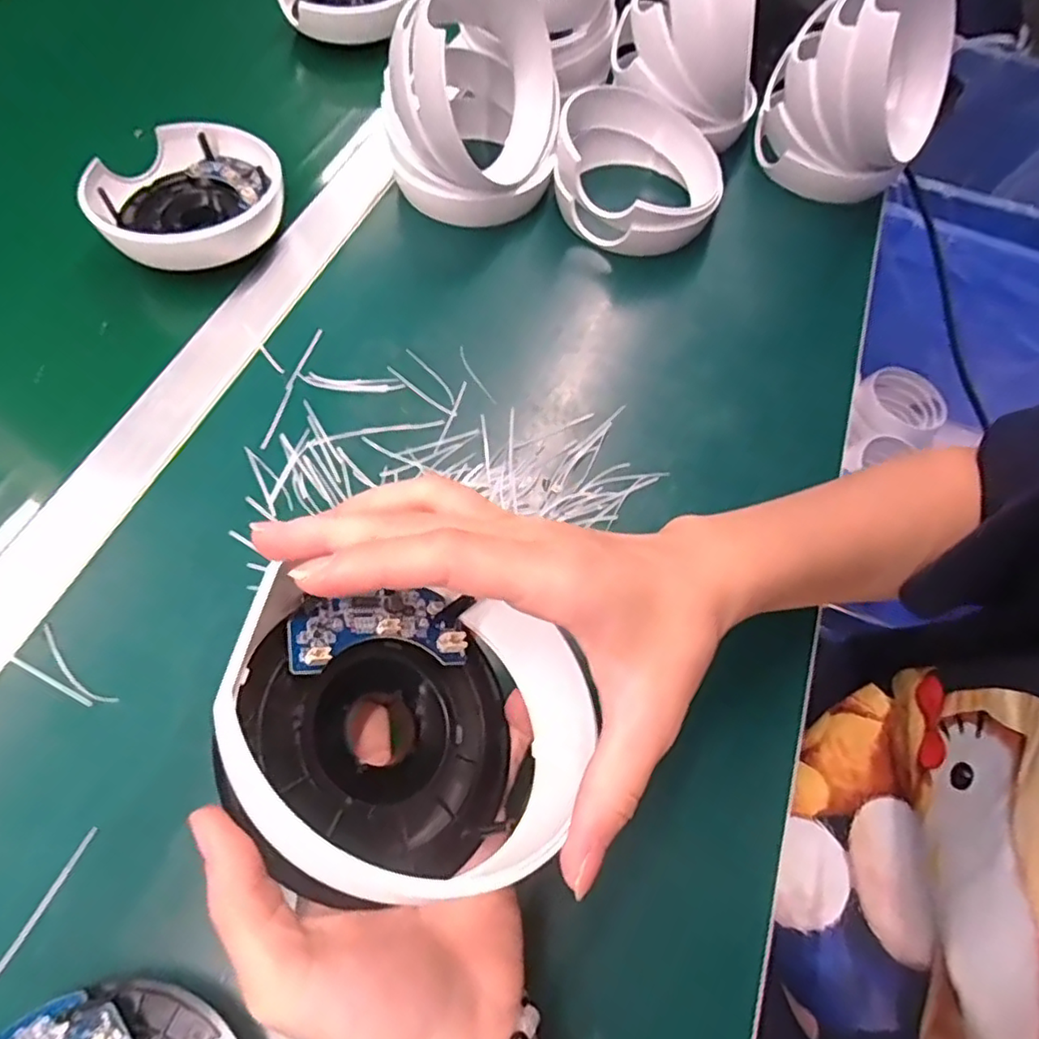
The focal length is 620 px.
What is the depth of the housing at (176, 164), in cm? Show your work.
Opposite edges: (76, 196), (284, 196)
Physical size ≈ 13.5 cm
Size in the image = 284 − 76 = 208 px
Distance from the camera = focal length × physical size ÷ size in the image = 620 × 13.5 ÷ 208 = 40.2 cm
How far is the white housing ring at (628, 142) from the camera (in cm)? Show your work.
Opposite edges: (629, 88), (629, 256)
Physical size ≈ 11.7 cm
Size in the image = 256 − 88 = 168 px
Distance from the camera = focal length × physical size ÷ size in the image = 620 × 11.7 ÷ 168 = 43.2 cm
